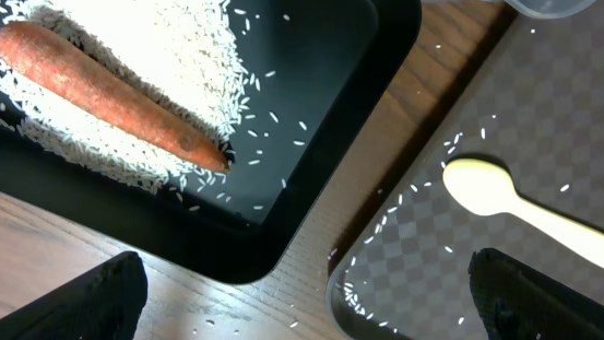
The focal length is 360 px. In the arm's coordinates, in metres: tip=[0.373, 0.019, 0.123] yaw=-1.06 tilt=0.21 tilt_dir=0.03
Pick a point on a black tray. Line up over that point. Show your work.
Black tray: at (319, 160)
Where the gripper would land: (283, 143)
Gap right in the picture ≈ 0.021 m
Gap up in the picture ≈ -0.007 m
Picture right, in the arm's axes = (cos(yaw), sin(yaw)) = (cos(-1.06), sin(-1.06)) = (0.489, -0.872)
Picture up, in the arm's axes = (-sin(yaw), cos(yaw)) = (0.872, 0.489)
Move = gap right × picture right + gap up × picture up = 0.021 × (0.489, -0.872) + (-0.007) × (0.872, 0.489) = (0.004, -0.022) m
Target = tip + move = (0.373, 0.019) + (0.004, -0.022) = (0.377, -0.003) m
Length of the move = √(0.004² + (-0.022)²) = 0.022 m
Lined up already (within 0.02 m)? 0.022 ≥ 0.02, so no
